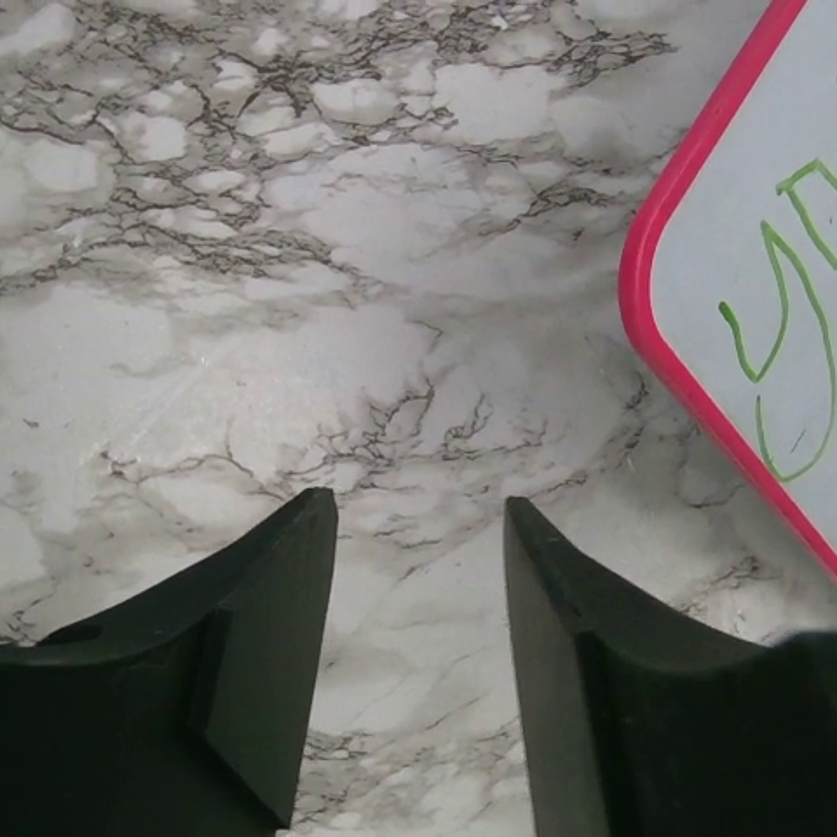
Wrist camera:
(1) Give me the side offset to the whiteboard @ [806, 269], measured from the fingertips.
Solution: 112 mm to the right
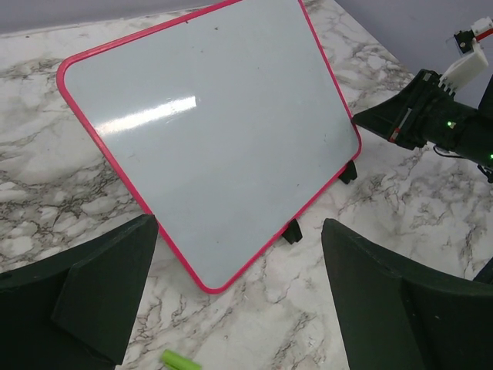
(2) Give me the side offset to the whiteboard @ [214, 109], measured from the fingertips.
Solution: 33 mm to the left
